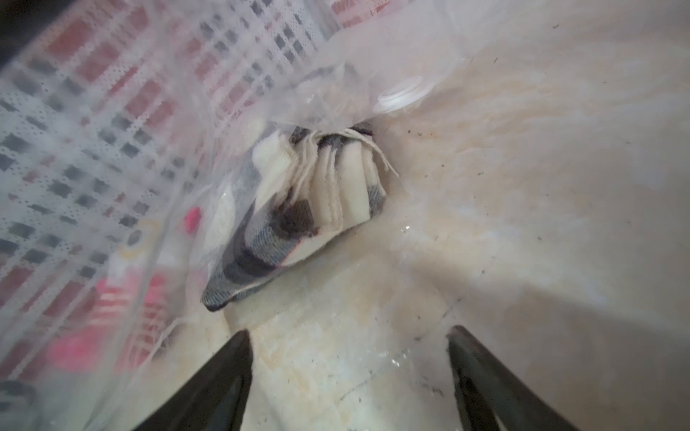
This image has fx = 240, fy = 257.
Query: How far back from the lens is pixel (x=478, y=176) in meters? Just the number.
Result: 0.178
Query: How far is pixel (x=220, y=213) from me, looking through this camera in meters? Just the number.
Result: 0.240
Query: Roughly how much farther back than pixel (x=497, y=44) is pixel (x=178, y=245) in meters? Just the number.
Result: 0.059
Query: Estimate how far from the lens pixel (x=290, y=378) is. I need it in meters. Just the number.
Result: 0.179
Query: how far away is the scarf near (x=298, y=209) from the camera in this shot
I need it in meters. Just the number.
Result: 0.173
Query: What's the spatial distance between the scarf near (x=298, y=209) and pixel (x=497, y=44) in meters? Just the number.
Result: 0.253
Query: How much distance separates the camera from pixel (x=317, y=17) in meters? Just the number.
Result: 0.587
